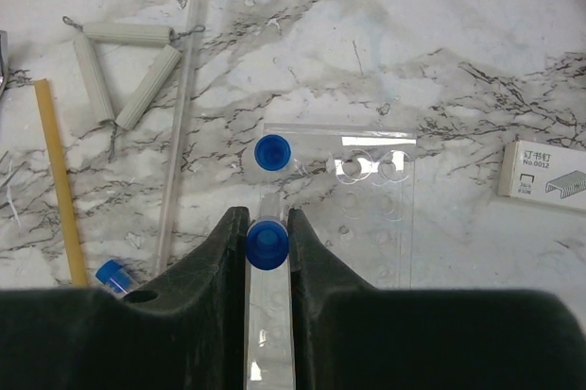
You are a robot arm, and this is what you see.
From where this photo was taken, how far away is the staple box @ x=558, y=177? The depth is 21.0 cm.
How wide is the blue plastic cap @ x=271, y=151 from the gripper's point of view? I'd estimate 1.3 cm.
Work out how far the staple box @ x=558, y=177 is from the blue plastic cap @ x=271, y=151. That's roughly 15.9 cm.
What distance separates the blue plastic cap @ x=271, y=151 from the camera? It's about 14.8 cm away.
